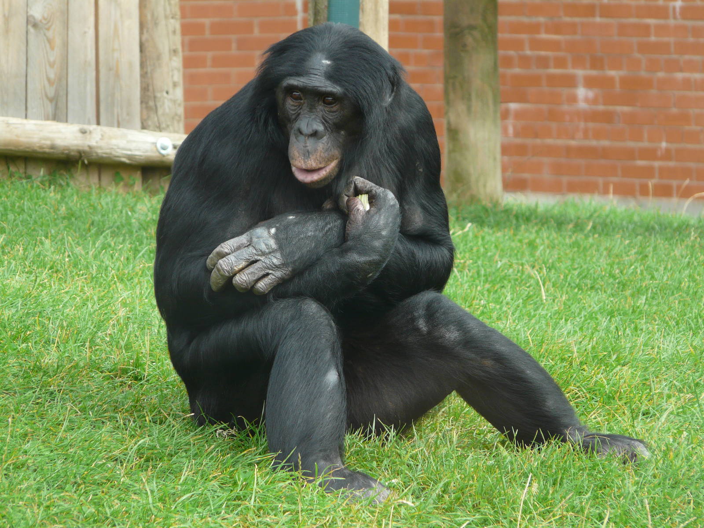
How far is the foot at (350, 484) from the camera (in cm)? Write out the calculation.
Edges: (319, 474), (388, 495)
Actual span ≈ 11.6 cm
Span in pixels = √((388 - 319)² + (495 - 474)²) = 72 px
Focal length ≈ 5930 px
Depth = focal length · actual span / span in pixels = 5930 · 11.6 / 72 = 955.4 cm
